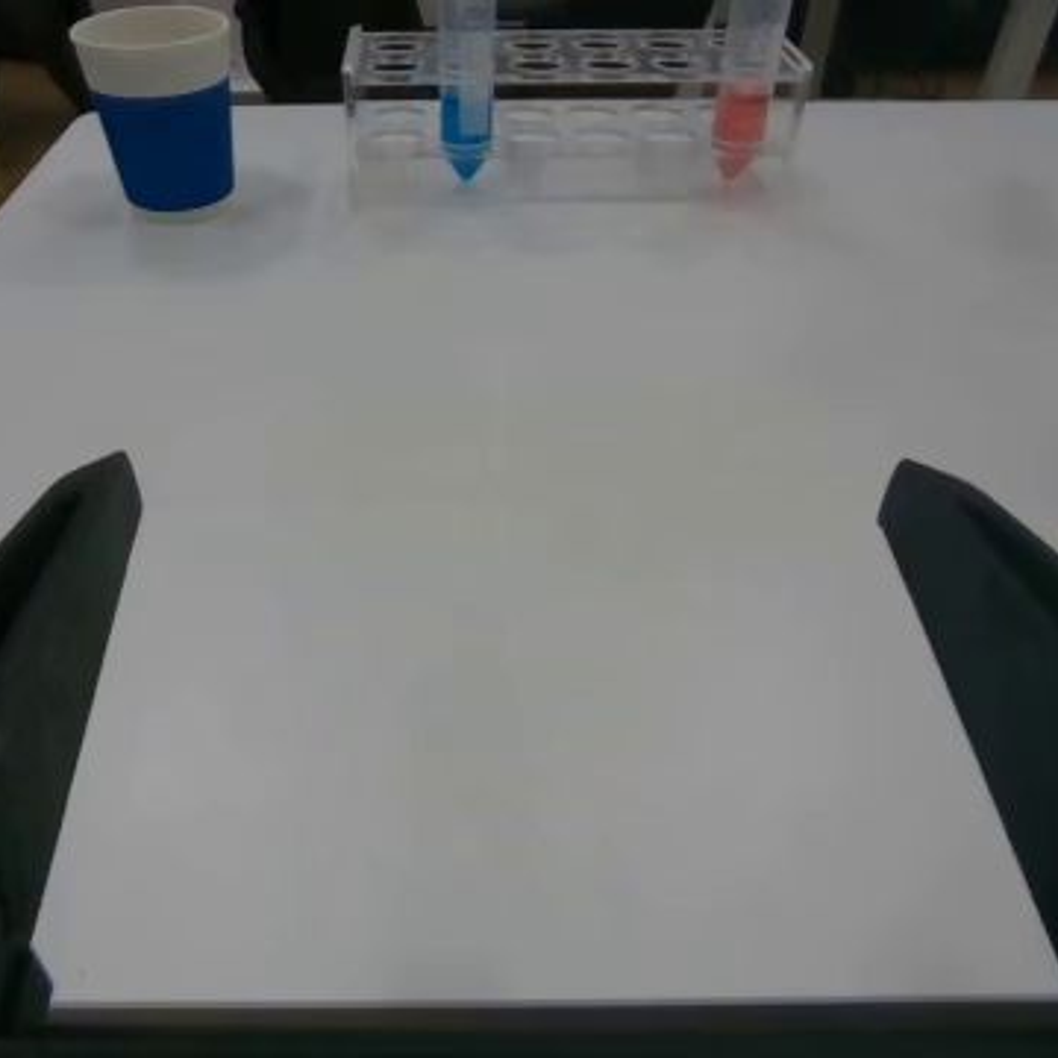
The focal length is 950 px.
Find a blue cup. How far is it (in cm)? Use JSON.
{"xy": [154, 116], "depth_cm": 45.9}
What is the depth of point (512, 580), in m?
0.309
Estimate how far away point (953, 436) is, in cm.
36.4
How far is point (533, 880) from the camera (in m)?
0.235
